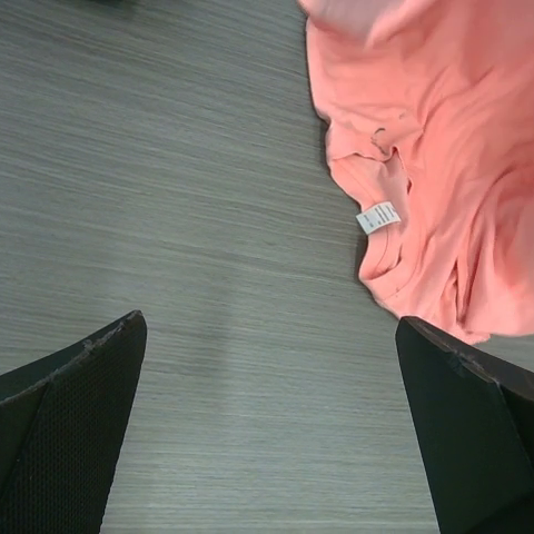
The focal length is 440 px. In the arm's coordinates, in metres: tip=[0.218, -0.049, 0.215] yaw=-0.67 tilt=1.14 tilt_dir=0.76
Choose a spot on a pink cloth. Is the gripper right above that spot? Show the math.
Pink cloth: at (485, 116)
Spot straight below the gripper: (199, 353)
Gap right in the image ≈ 0.295 m
Gap up in the image ≈ 0.259 m
Image right, in the arm's axes = (cos(yaw), sin(yaw)) = (cos(-0.67), sin(-0.67)) = (0.784, -0.621)
Image up, in the arm's axes = (-sin(yaw), cos(yaw)) = (0.621, 0.784)
Move = gap right * image right + gap up * image up = 0.295 * (0.784, -0.621) + 0.259 * (0.621, 0.784) = (0.392, 0.020) m
Target = tip + move = (0.218, -0.049) + (0.392, 0.020) = (0.610, -0.029) m
Distance to move = sqrt(0.392^2 + 0.020^2) = 0.393 m
Lined up (within 0.02 m)? 0.393 >= 0.02, so no
